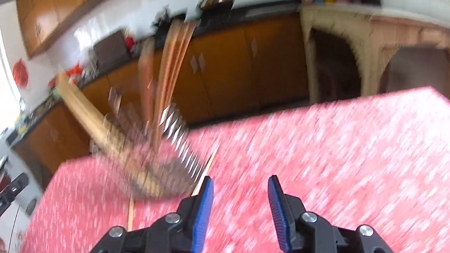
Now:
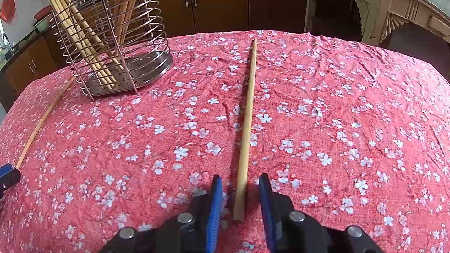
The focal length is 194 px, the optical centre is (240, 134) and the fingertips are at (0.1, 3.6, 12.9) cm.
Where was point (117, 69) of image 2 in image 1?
[153, 177]
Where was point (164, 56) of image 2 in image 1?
[191, 166]
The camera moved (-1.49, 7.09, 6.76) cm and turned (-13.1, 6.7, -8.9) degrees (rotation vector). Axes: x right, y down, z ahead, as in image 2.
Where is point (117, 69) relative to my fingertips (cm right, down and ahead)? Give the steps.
Match in image 1: (153, 177)
Lens distortion: too large to triangulate
Depth by eye ≈ 21.6 cm
Right of the camera ≈ -17.0 cm
Down from the camera ≈ -8.9 cm
Offset = (right, down, depth) - fingertips = (-17.0, -8.9, 21.6) - (0.1, 3.6, 12.9) = (-17.1, -12.5, 8.7) cm
Between the fingers? no
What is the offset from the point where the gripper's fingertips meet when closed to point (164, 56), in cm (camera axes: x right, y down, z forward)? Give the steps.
Match in image 1: (191, 166)
Lens distortion: too large to triangulate
Depth by eye ≈ 22.8 cm
Right of the camera ≈ -10.2 cm
Down from the camera ≈ -10.4 cm
Offset = (right, down, depth) - fingertips = (-10.2, -10.4, 22.8) - (0.1, 3.6, 12.9) = (-10.3, -14.0, 9.9) cm
Between the fingers? no
